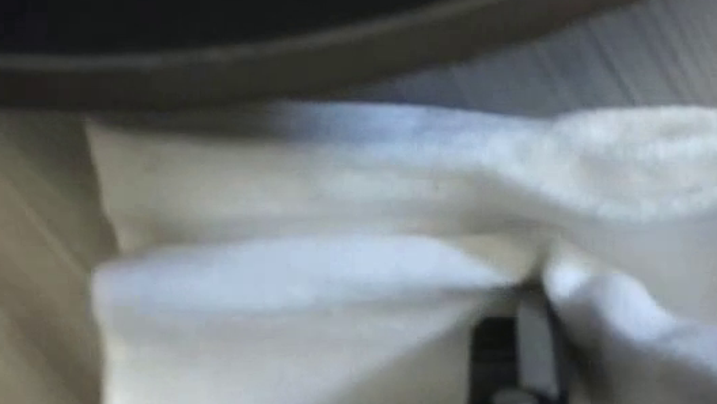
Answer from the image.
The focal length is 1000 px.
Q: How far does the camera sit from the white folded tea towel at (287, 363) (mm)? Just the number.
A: 164
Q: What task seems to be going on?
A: The gripper seems to be grasping or folding a white cloth.
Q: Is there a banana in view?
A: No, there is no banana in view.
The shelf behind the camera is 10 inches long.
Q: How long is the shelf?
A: 10 inches
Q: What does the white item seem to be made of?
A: Soft fabric
